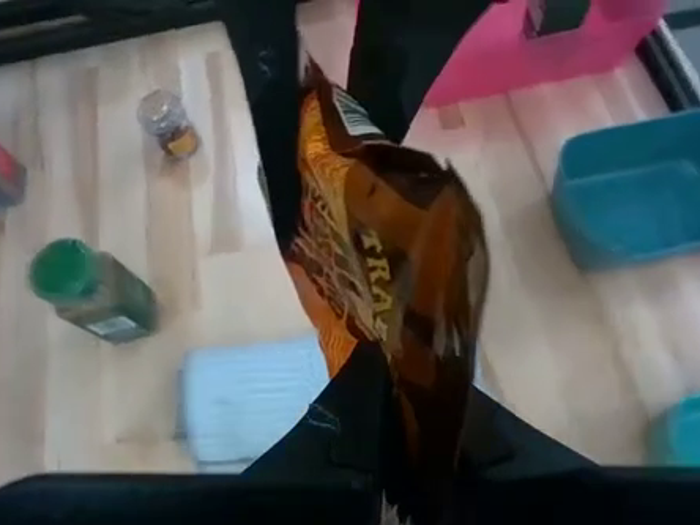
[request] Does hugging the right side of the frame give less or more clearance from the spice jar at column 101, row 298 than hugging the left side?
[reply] more
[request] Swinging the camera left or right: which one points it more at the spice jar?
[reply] left
